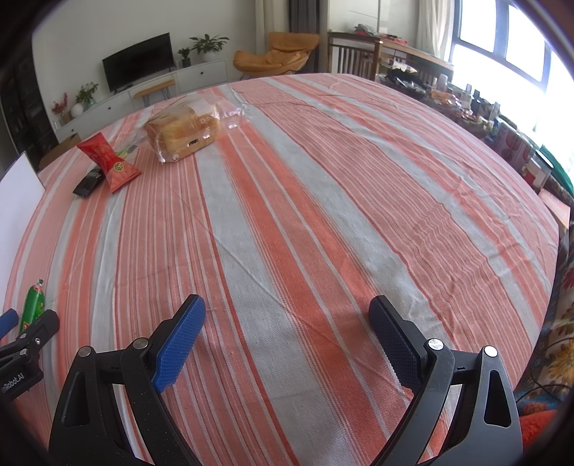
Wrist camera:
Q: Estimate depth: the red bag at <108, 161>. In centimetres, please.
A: 18.2 centimetres
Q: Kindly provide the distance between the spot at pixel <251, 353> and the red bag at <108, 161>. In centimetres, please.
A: 24.8 centimetres
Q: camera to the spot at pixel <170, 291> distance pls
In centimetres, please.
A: 12.1 centimetres
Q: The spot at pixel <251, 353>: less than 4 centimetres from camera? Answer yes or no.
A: no
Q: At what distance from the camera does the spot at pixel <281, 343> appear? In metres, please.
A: 0.104 metres
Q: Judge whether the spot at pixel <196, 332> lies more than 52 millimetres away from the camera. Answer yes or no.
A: yes
